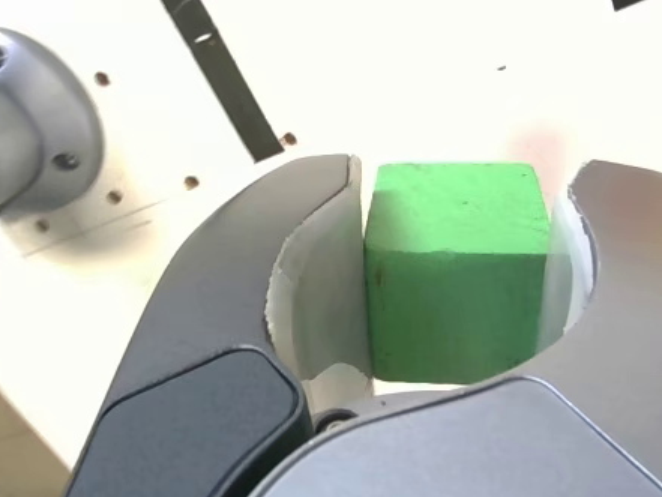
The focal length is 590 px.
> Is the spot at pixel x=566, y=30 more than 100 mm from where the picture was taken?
Yes.
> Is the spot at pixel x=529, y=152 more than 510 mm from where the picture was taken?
No.
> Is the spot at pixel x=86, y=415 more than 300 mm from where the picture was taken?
Yes.
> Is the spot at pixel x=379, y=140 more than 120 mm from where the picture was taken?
Yes.
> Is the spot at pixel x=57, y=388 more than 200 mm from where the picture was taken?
Yes.
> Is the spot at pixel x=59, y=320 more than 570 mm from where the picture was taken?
No.
